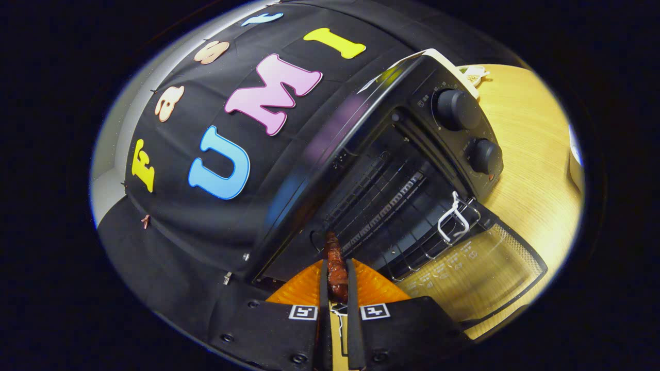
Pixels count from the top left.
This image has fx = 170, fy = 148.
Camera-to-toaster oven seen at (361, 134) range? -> It's roughly 93mm from the lens.
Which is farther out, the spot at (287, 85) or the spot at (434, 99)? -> I'd go with the spot at (287, 85).
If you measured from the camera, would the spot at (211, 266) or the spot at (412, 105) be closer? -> The spot at (412, 105) is nearer.
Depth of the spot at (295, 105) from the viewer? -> Its depth is about 563mm.
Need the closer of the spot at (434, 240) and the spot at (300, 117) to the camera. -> Pretty sure it's the spot at (434, 240).
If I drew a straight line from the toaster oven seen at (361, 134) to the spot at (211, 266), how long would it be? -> Approximately 1010mm.
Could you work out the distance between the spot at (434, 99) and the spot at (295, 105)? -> 621mm or so.
